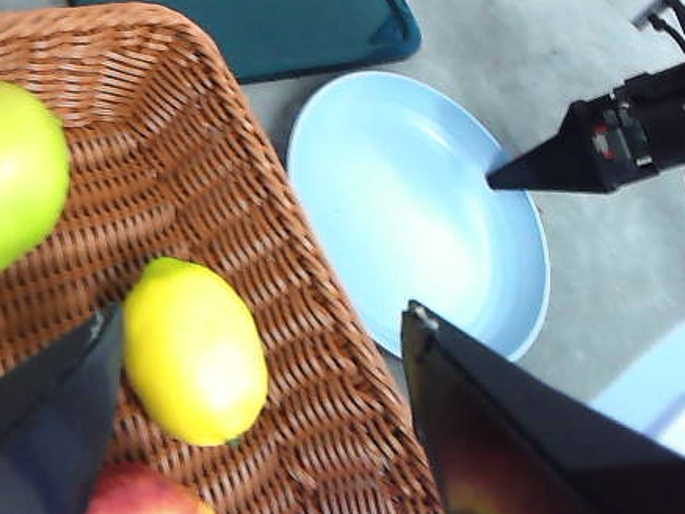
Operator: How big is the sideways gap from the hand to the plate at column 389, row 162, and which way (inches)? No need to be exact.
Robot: 3 in to the right
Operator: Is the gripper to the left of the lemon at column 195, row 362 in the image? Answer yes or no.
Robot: no
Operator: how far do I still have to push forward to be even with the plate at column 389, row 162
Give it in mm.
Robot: approx. 340 mm
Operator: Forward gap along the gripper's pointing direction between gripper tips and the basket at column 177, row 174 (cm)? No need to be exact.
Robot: approx. 23 cm
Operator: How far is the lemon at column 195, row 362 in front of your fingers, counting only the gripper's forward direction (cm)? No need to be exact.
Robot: approx. 12 cm
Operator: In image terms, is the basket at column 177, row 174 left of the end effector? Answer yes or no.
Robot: yes
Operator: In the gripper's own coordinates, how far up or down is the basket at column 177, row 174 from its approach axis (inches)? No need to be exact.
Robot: 2 in down
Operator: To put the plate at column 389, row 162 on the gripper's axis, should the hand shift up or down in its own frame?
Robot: down
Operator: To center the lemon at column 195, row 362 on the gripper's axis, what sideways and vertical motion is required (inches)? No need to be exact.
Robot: 1 in to the left / 4 in down
